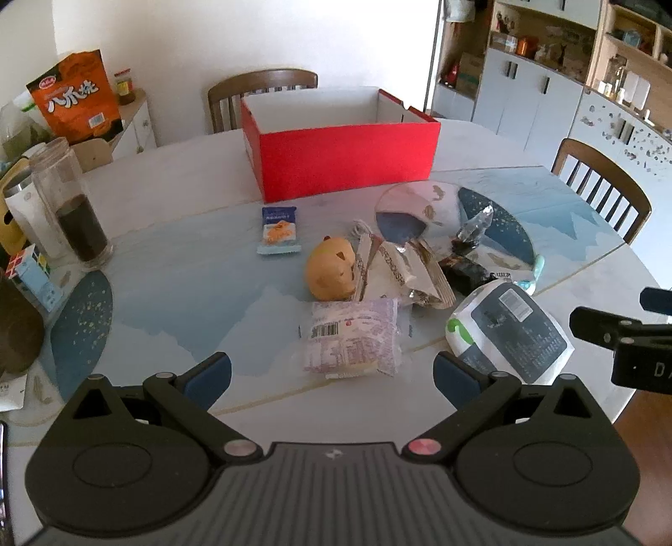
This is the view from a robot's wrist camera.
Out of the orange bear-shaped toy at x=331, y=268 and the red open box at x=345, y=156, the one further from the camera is the red open box.
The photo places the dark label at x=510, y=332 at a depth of 251 mm.
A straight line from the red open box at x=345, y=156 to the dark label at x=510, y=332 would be 307 mm long.
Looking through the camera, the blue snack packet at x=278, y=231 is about 368 mm away.
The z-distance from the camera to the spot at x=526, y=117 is 1877 mm.
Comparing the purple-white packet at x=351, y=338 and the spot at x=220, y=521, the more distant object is the purple-white packet at x=351, y=338.
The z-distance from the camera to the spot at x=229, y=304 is 311 mm.
